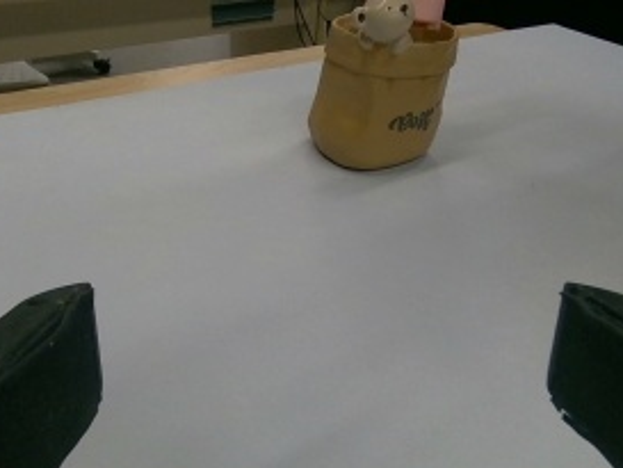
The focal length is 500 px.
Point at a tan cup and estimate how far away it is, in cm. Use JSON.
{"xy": [375, 113], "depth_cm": 28.9}
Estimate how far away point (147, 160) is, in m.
0.316
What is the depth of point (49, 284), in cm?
22.7
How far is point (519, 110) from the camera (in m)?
0.402
